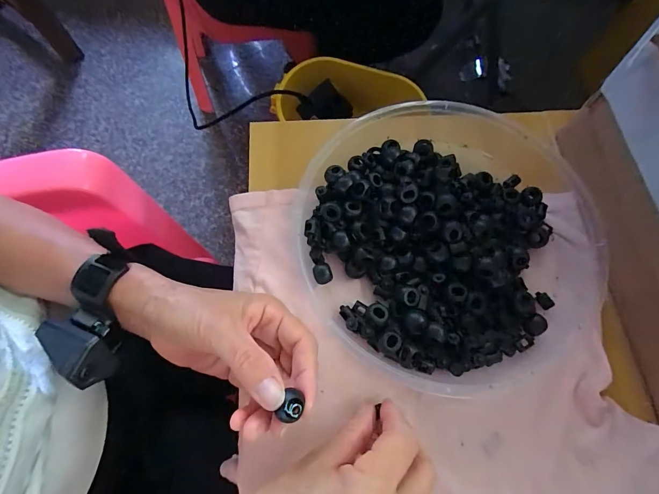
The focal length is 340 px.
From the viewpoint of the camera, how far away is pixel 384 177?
0.959 ft

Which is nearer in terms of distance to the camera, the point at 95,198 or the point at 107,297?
the point at 107,297

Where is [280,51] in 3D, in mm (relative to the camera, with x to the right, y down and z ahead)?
(-144, -578, 1005)

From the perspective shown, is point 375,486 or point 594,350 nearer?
point 375,486

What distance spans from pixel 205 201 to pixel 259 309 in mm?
719

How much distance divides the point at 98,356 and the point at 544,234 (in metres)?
0.36

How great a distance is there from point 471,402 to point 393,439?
9.2 cm

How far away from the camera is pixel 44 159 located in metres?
0.36

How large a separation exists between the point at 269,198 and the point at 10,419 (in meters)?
0.23

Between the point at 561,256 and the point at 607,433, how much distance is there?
0.444 feet

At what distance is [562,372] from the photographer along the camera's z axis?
0.840ft

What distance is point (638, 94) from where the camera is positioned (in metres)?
0.25

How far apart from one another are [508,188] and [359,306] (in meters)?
0.17

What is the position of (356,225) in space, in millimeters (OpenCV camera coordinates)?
(22, -17, 279)

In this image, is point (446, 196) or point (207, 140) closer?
point (446, 196)

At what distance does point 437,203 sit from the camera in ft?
0.90

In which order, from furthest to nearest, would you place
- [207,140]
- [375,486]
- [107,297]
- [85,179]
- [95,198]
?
1. [207,140]
2. [85,179]
3. [95,198]
4. [107,297]
5. [375,486]

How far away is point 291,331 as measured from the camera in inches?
8.88

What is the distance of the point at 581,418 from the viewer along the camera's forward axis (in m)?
0.25

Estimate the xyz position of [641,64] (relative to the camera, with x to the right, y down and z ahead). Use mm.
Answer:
(225, -131, 245)

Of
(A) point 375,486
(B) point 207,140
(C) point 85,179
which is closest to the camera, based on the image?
(A) point 375,486

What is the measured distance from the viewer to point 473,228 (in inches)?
10.43

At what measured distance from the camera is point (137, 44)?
102.8cm
